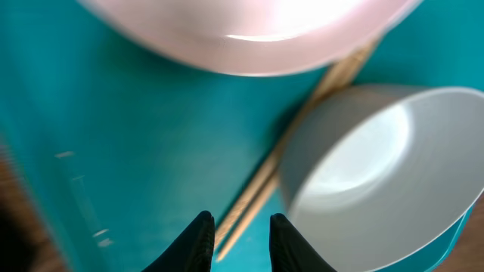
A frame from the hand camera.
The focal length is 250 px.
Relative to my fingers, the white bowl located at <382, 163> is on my right.
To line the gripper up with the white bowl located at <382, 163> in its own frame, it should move 10.1 cm right and 2.2 cm down.
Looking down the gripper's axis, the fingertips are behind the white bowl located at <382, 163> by 7.9 cm.
